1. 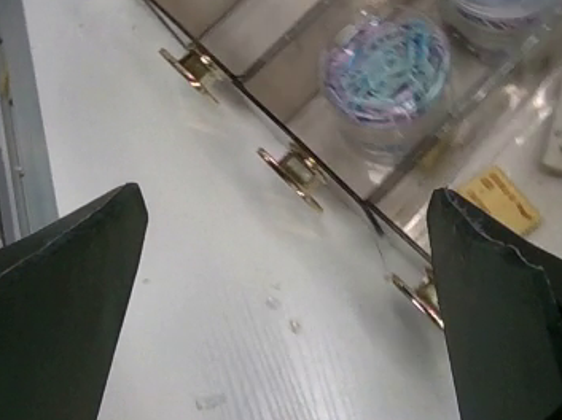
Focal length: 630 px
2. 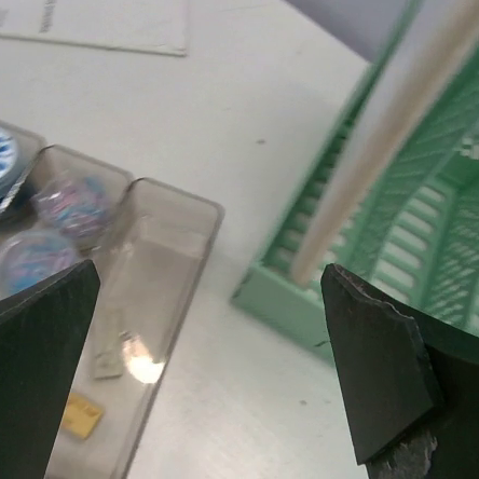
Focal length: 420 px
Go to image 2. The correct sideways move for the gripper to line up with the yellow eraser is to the left.
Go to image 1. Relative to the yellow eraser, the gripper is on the left.
